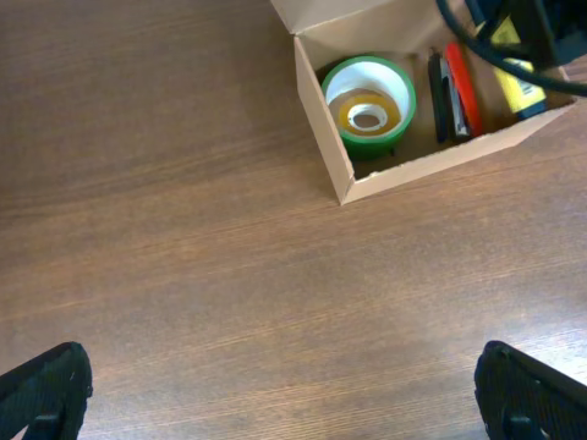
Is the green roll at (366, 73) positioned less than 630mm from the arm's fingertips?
Yes
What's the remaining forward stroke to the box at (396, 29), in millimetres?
367
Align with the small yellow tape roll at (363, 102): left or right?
right
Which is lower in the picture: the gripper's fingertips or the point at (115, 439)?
The point at (115, 439)
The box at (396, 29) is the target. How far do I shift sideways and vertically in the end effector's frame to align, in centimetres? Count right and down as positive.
10.9, -7.0
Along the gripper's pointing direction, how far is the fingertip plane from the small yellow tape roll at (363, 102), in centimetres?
35.3
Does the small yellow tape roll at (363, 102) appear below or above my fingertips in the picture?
Above
